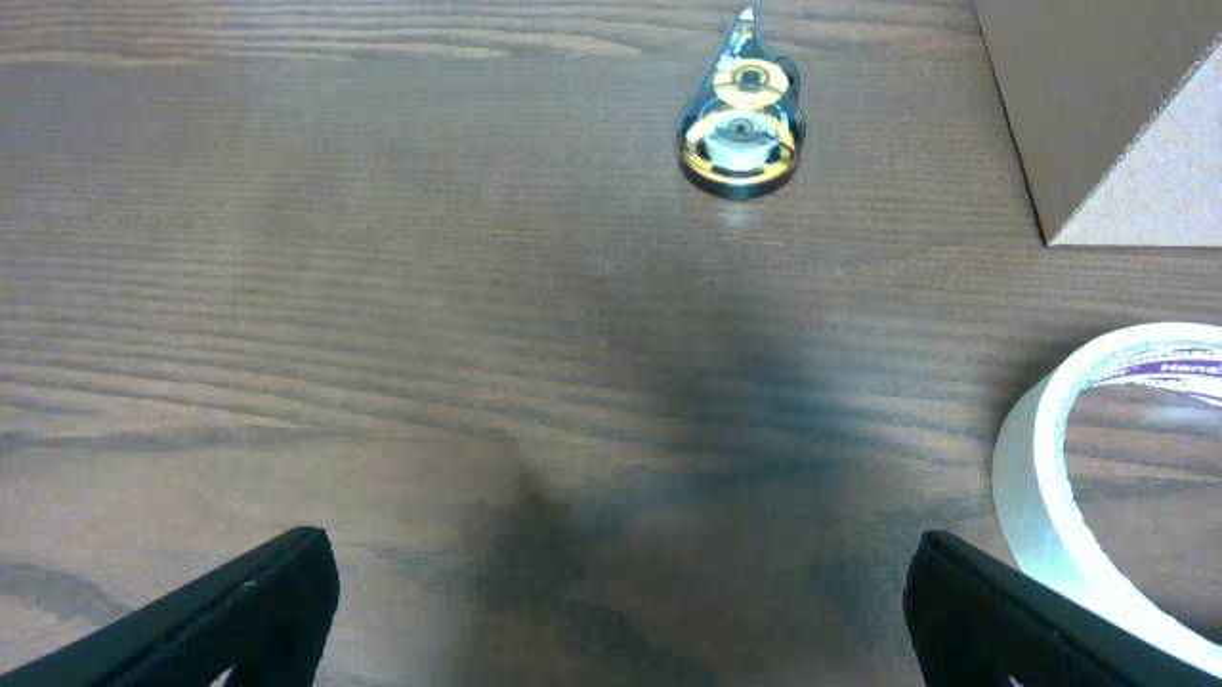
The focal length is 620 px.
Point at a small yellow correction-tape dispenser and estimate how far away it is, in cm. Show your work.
Location: (739, 117)
Edges: (700, 83), (802, 140)
Size in pixels = sqrt((802 - 700)**2 + (140 - 83)**2) = 117 px
True size ~ 4.6 cm
Depth = focal length * true size / size in pixels = 620 * 4.6 / 117 = 24.4 cm
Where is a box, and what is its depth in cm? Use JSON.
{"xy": [1104, 63], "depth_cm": 17.2}
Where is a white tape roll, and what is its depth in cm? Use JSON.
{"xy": [1165, 353], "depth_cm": 16.7}
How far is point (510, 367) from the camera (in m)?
0.203
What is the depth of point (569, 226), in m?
0.228
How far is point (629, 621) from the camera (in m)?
0.164
